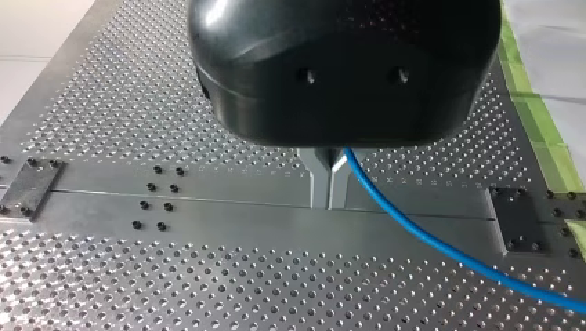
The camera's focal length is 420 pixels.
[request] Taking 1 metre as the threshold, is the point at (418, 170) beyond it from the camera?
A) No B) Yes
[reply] A
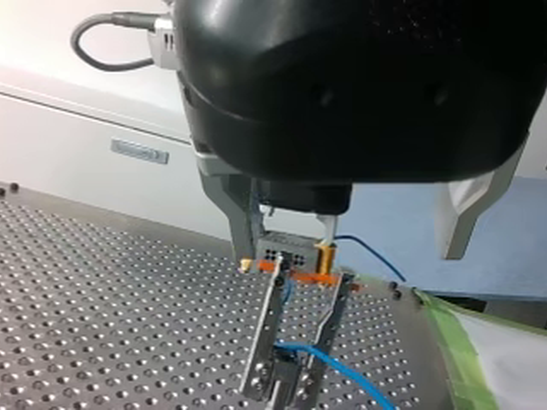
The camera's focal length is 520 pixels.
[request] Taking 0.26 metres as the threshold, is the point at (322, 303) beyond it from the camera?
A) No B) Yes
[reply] B
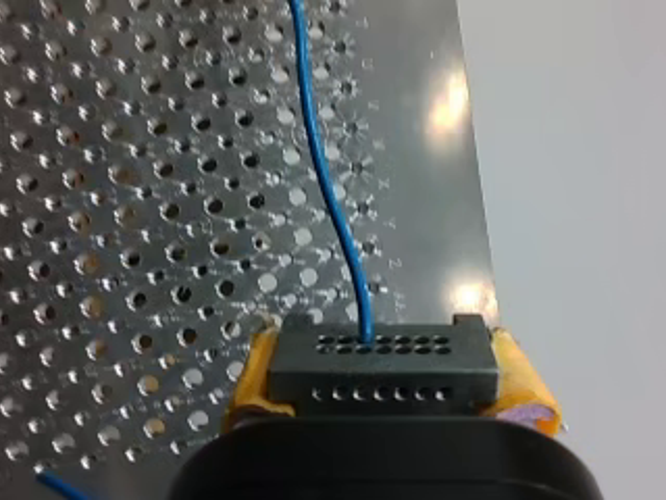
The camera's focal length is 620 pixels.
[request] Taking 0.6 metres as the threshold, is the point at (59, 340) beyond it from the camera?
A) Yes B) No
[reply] B
